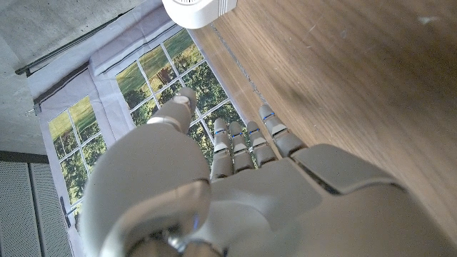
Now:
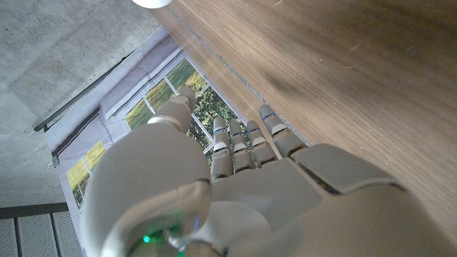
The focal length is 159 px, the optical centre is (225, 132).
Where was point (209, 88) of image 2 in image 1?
[204, 63]
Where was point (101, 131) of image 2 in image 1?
[89, 87]
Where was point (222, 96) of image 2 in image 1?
[216, 74]
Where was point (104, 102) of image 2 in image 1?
[95, 57]
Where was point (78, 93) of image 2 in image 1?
[67, 42]
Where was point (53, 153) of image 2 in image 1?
[35, 101]
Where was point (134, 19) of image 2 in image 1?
out of view
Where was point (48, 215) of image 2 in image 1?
[25, 164]
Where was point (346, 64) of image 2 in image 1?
[307, 45]
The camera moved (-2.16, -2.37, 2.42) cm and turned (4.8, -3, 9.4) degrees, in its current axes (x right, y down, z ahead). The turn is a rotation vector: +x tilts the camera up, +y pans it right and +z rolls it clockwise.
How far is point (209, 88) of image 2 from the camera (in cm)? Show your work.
Same point in image 1: (204, 63)
Lens distortion: small, but non-square pixels can throw off triangulation
Depth ≈ 66.7 cm
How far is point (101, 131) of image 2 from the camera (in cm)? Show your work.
Same point in image 1: (89, 87)
Lens distortion: small
Without the rotation = (89, 87) rotated by (-4.8, 3, -9.4) degrees = (100, 123)
Parallax in y = 123 - 131 = -8 px, too small to triangulate
Depth ≈ 76.4 cm
